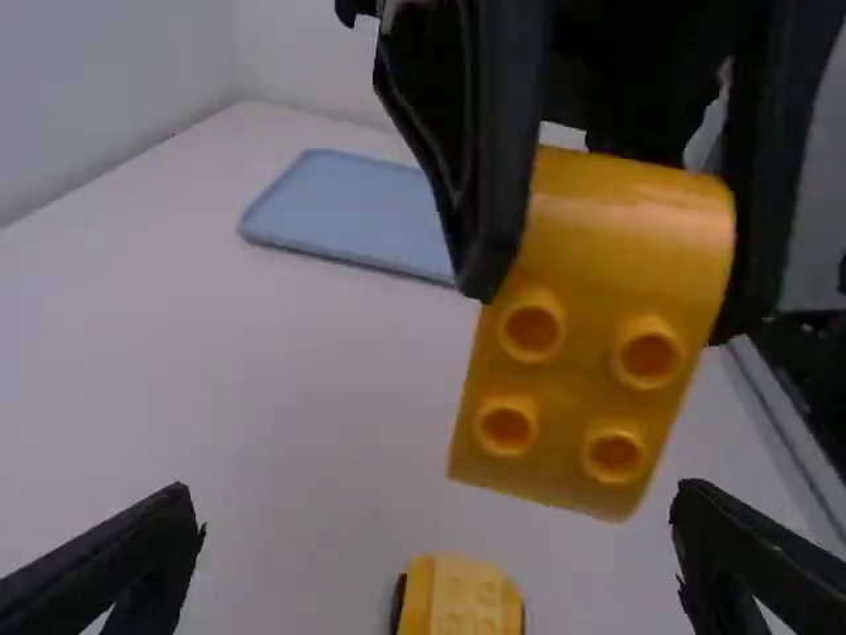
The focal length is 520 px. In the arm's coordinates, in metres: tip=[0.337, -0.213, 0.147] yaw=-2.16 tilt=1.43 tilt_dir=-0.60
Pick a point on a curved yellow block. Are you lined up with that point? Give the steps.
Curved yellow block: pixel (575, 382)
Where the gripper would land, going straight down: (437, 509)
Offset right in the image ≈ 0.015 m
Offset up in the image ≈ -0.004 m
Image right, in the arm's axes = (cos(yaw), sin(yaw)) = (cos(-2.16), sin(-2.16)) = (-0.556, -0.831)
Image up, in the arm's axes = (-sin(yaw), cos(yaw)) = (0.831, -0.556)
Move = offset right * image right + offset up * image up = 0.015 * (-0.556, -0.831) + (-0.004) * (0.831, -0.556) = (-0.012, -0.010) m
Goal = tip + move = (0.337, -0.213) + (-0.012, -0.010) = (0.325, -0.223) m
Length of the move = sqrt((-0.012)^2 + (-0.010)^2) = 0.016 m
Lined up (within 0.02 m)? 0.016 < 0.02, so yes
